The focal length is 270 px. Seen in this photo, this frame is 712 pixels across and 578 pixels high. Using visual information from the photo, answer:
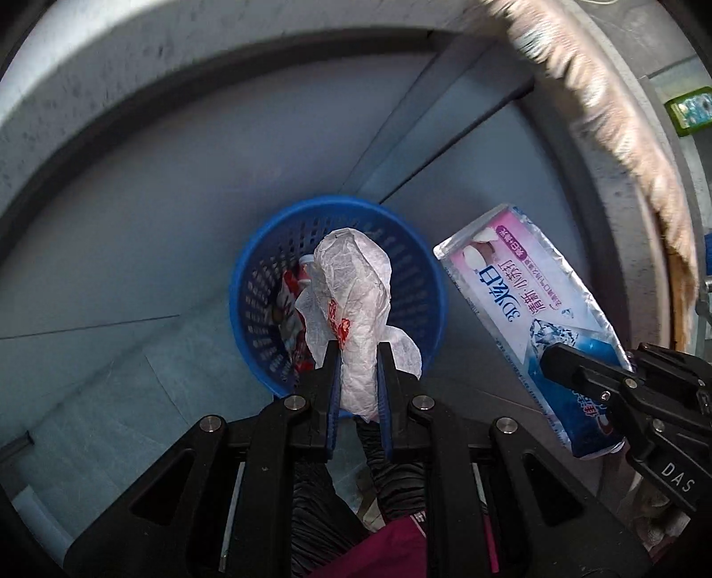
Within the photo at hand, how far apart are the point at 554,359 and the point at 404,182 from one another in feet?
0.984

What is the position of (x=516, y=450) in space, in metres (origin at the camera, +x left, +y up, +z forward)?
(-0.042, -0.044, 0.052)

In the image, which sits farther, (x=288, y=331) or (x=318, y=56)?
(x=288, y=331)

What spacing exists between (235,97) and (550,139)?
0.204m

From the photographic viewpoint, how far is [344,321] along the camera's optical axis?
11.0 centimetres

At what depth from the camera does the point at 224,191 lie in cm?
19.6

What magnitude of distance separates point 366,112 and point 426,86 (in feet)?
0.186

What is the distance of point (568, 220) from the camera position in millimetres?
164

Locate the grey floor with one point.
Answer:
(111, 267)

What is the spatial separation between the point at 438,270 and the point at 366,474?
0.851 meters

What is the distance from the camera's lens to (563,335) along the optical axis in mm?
102

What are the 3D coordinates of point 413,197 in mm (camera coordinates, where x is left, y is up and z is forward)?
(-73, 109, 341)

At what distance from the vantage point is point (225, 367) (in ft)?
2.376

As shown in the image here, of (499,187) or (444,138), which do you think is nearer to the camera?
(499,187)

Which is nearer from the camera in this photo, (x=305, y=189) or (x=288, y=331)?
(x=305, y=189)

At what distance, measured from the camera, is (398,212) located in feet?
1.282

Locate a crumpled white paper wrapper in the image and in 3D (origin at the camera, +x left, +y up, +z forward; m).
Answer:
(356, 303), at (0.000, -0.009, 0.110)

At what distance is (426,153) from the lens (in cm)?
27.5

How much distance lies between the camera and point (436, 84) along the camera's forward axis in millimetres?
182
